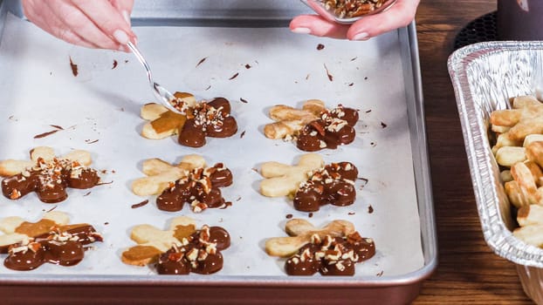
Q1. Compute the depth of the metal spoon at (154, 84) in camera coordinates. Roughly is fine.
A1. About 0.87m

